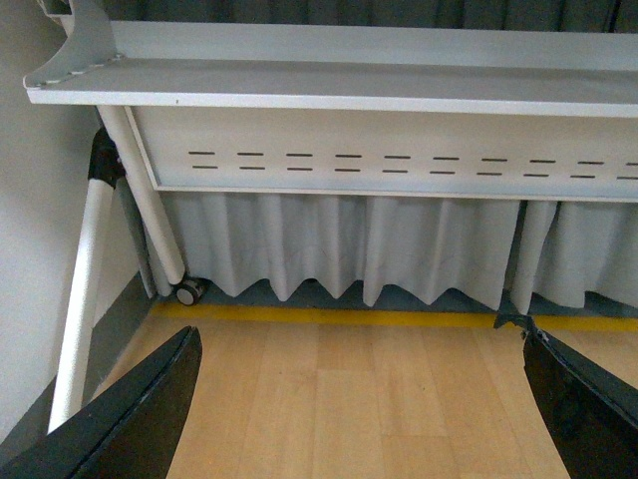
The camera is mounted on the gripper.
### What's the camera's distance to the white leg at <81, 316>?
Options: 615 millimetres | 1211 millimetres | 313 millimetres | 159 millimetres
615 millimetres

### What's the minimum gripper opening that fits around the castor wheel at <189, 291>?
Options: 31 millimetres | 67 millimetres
67 millimetres

